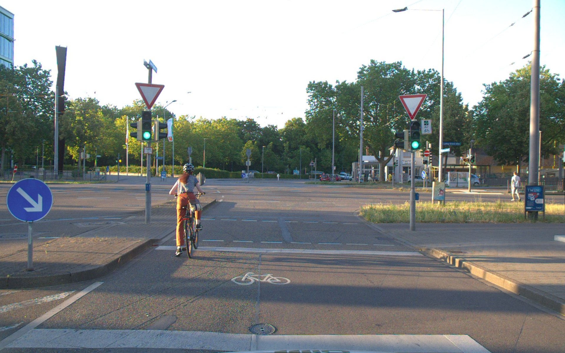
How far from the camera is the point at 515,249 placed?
975 cm

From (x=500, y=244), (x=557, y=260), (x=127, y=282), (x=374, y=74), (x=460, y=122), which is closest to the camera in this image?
(x=127, y=282)

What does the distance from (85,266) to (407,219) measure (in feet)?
39.2

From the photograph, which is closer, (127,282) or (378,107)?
(127,282)

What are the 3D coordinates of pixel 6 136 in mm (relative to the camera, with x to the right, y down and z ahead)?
(-34638, -4310, 58687)

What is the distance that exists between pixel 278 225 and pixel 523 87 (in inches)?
2234

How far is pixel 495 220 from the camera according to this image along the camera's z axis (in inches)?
654

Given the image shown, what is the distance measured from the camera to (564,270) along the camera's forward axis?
299 inches

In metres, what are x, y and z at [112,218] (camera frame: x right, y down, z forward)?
(-5.71, 1.41, 15.52)

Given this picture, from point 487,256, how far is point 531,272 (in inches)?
61.7

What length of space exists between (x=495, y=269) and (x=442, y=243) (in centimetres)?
356

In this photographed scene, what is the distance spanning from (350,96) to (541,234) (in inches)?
2110

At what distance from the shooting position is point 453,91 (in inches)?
2366

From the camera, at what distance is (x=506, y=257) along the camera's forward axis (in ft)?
28.8

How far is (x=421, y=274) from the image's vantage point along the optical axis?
25.6 ft

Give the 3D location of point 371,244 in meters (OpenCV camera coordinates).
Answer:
(2.03, 1.60, 11.36)

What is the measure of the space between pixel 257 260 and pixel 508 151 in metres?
59.0

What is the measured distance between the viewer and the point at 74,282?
658cm

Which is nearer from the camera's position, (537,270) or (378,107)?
(537,270)

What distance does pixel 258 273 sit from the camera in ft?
25.5

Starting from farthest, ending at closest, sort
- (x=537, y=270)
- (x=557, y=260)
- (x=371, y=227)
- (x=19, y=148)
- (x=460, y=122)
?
(x=19, y=148) → (x=460, y=122) → (x=371, y=227) → (x=557, y=260) → (x=537, y=270)

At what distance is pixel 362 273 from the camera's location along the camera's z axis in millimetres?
7758

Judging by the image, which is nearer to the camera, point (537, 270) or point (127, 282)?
point (127, 282)
